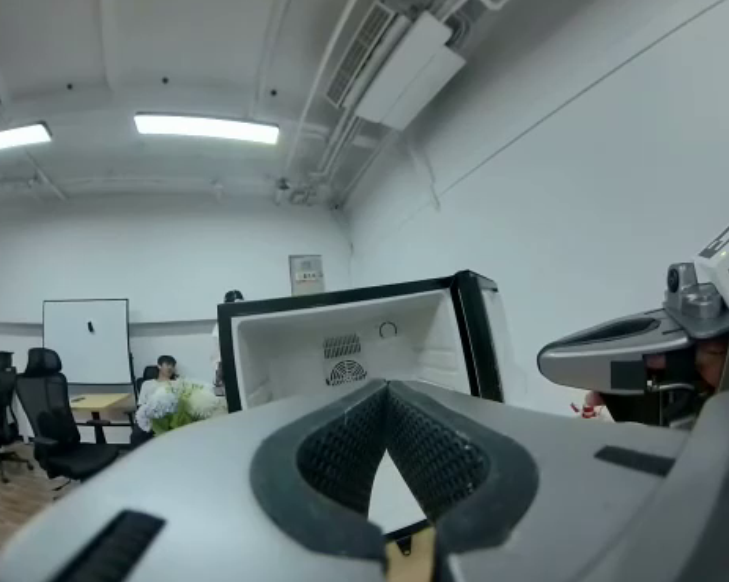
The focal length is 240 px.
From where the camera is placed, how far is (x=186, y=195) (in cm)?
255.9

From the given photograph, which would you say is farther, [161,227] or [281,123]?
[161,227]

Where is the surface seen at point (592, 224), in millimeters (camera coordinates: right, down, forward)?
(1247, -337, 939)

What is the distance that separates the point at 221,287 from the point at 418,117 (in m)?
2.914

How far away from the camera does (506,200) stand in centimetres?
139.1

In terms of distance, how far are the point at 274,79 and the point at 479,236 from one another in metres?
2.332

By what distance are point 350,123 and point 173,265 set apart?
2.554m

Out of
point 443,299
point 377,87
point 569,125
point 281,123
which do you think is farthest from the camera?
point 281,123

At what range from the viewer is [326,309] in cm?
37.5

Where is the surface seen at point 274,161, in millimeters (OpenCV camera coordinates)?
(-1144, -1592, 2618)

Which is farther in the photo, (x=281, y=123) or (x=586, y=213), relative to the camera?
(x=281, y=123)

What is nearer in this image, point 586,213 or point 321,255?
point 586,213

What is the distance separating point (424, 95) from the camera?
4.991 ft

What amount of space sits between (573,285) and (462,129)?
4.815ft

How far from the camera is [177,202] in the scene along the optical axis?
2.491 meters

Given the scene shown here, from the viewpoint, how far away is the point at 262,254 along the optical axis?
292.4cm

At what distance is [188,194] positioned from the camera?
101.63 inches

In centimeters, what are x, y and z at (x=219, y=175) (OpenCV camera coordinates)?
(-175.7, -133.6, 241.8)

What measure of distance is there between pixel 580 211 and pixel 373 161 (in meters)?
2.324

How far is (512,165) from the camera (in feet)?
4.269

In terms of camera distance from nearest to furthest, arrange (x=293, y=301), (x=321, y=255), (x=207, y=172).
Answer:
(x=293, y=301) < (x=207, y=172) < (x=321, y=255)

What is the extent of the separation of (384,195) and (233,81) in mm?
1962

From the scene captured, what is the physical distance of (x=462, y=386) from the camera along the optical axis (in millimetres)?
406
